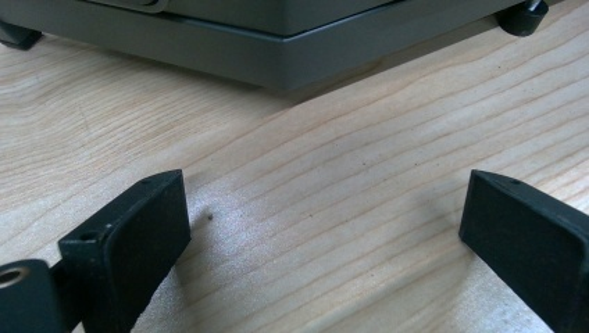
distance from camera to the wooden table at (347, 174)? Use centimeters.
about 15.2 cm
distance from camera to point (227, 126)? Use centimeters.
about 16.6 cm
distance from camera to point (421, 25)? Use centimeters.
about 15.8 cm
distance from camera to point (232, 231)? Use centimeters.
about 13.9 cm
distance from camera to point (534, 75)? Use centimeters.
about 18.6 cm
distance from camera to point (147, 117)? Use centimeters.
about 17.0 cm
